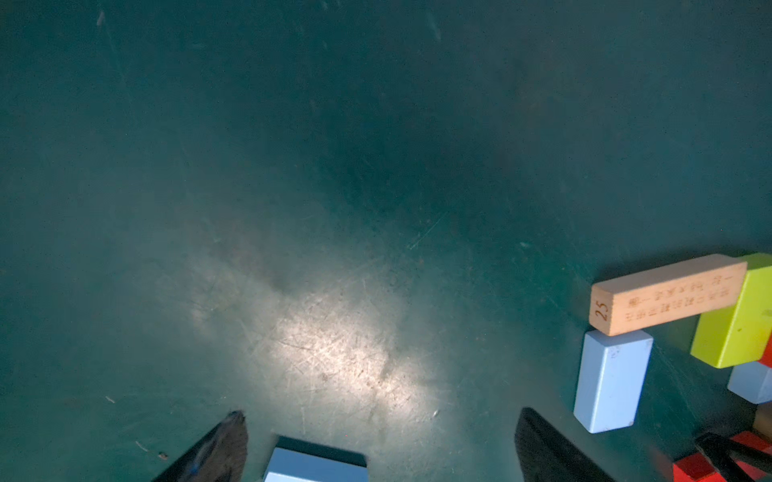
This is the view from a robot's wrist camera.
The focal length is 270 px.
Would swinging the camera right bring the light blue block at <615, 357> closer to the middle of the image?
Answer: Yes.
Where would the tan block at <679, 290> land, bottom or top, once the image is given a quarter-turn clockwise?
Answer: Bottom.
